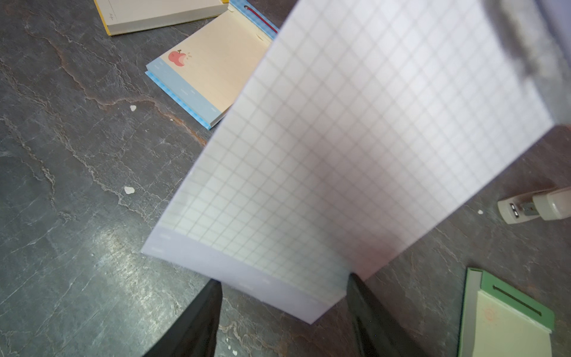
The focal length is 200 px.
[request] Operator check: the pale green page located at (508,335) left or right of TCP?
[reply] Right
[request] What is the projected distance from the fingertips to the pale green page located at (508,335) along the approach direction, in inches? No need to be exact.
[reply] 2 in
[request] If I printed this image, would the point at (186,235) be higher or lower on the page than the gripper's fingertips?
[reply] Higher
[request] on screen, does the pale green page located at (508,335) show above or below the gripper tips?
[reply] Below
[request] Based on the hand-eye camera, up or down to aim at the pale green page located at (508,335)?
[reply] Down
